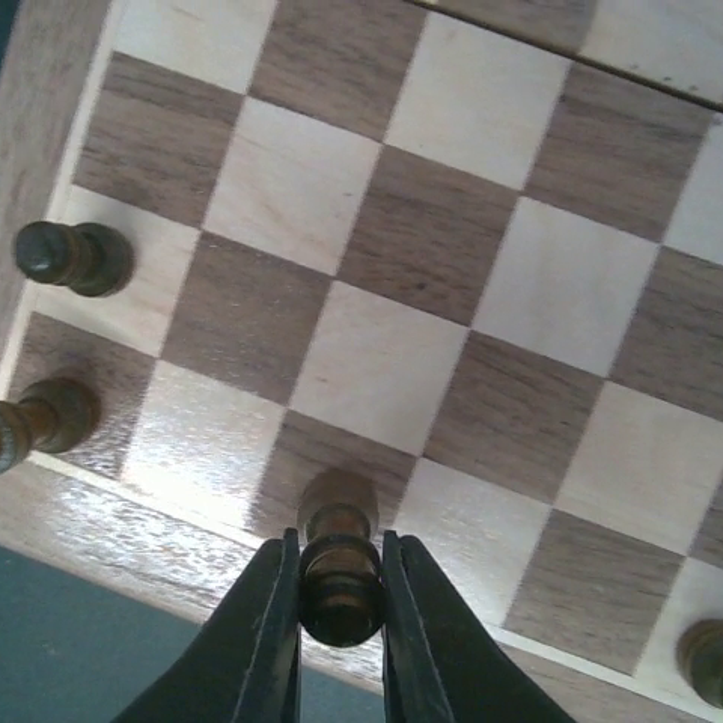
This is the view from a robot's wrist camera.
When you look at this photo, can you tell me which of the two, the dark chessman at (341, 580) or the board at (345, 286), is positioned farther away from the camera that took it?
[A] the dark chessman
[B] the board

B

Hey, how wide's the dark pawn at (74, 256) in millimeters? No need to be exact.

12 millimetres

